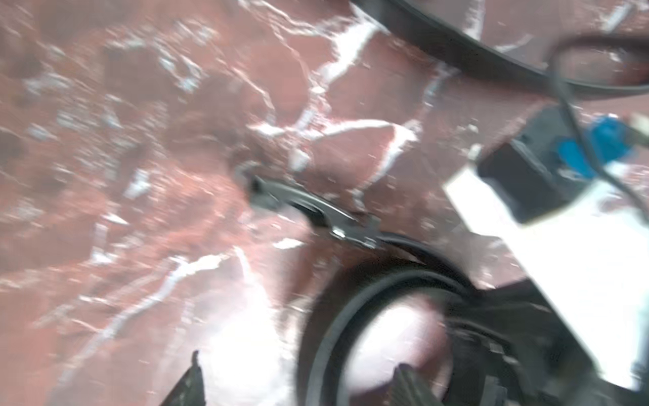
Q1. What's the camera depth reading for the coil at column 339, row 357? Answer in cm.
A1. 19.1 cm

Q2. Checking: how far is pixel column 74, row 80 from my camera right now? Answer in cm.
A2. 16.8 cm

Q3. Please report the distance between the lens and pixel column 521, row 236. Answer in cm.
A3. 14.3 cm

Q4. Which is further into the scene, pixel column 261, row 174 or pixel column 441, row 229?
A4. pixel column 441, row 229

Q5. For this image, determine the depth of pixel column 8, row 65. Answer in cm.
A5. 15.9 cm

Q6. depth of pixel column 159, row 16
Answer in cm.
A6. 17.6 cm

